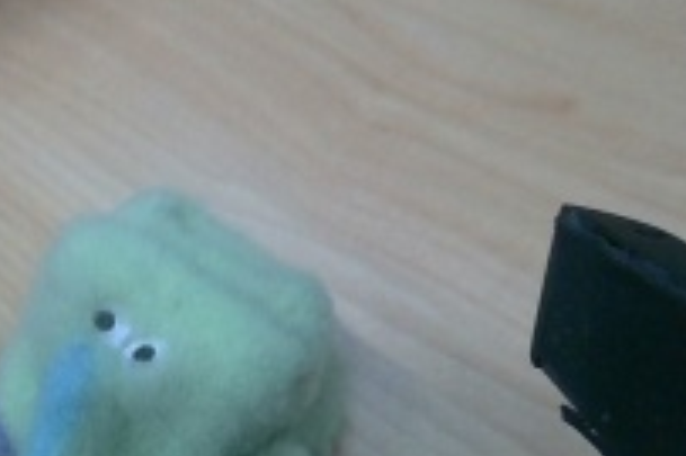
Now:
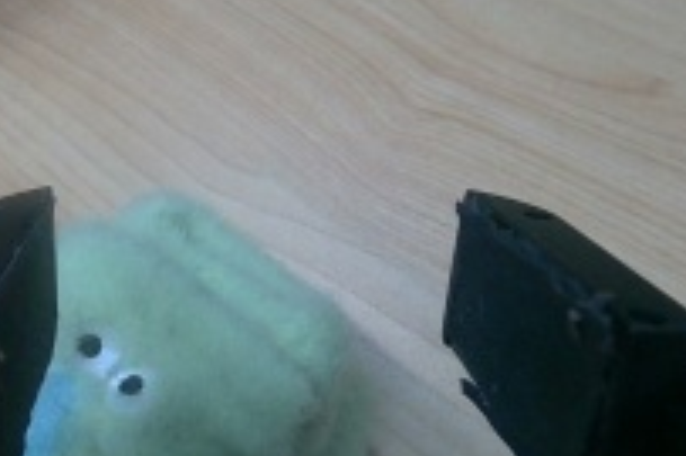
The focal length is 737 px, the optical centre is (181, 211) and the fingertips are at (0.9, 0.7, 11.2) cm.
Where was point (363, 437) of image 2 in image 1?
[337, 400]
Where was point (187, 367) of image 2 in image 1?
[194, 334]
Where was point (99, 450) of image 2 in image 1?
[121, 409]
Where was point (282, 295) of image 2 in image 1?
[272, 273]
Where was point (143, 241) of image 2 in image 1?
[146, 231]
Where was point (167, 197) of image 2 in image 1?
[162, 194]
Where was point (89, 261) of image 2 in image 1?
[99, 249]
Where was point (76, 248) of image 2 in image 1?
[85, 237]
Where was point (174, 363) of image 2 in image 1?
[182, 331]
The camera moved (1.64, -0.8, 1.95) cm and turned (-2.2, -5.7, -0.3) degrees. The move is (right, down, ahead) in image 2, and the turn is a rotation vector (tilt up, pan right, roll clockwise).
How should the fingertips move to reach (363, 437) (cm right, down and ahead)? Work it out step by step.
Same point in image 1: (337, 400)
Lens distortion: small
Corrected for the turn = (337, 400) rotated by (2.2, 5.7, 0.3) degrees = (413, 376)
Shift in y = 376 - 437 = -61 px
Pixels from centre = 376 - 211 = 165 px
Depth = (focal length · move down - pixels from centre · move ahead) / shift = (737 · (-0.8) - 165 · 1.95) / (-61) = (-589.6 - 321.75) / (-61) = -911.35 / (-61) = 14.9 cm
Right of the camera = (x - centre x) · depth / focal length = (363 - 181) · 14.9 / 737 = 3.7 cm
Down from the camera = (y - centre y) · depth / focal length = (437 - 211) · 14.9 / 737 = 4.6 cm
Offset = (right, down, depth) - fingertips = (3.7, 4.6, 14.9) - (0.9, 0.7, 11.2) = (2.8, 3.9, 3.7) cm
Would the fingertips close on that exact spot? no
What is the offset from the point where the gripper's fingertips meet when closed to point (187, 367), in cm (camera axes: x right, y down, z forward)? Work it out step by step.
Same point in image 1: (194, 334)
Lens distortion: small
Corrected for the turn = (194, 334) rotated by (2.2, 5.7, 0.3) degrees = (267, 306)
Shift in x = 267 - 187 = 80 px
Pixels from centre = 267 - 181 = 86 px
Depth = (focal length · move right - pixels from centre · move ahead) / shift = (737 · 1.64 - 86 · 1.95) / 80 = (1208.68 - 167.7) / 80 = 1040.98 / 80 = 13.0 cm
Right of the camera = (x - centre x) · depth / focal length = (187 - 181) · 13.0 / 737 = 0.1 cm
Down from the camera = (y - centre y) · depth / focal length = (367 - 211) · 13.0 / 737 = 2.8 cm
Offset = (right, down, depth) - fingertips = (0.1, 2.8, 13.0) - (0.9, 0.7, 11.2) = (-0.8, 2.1, 1.8) cm
Would the fingertips close on that exact spot? no
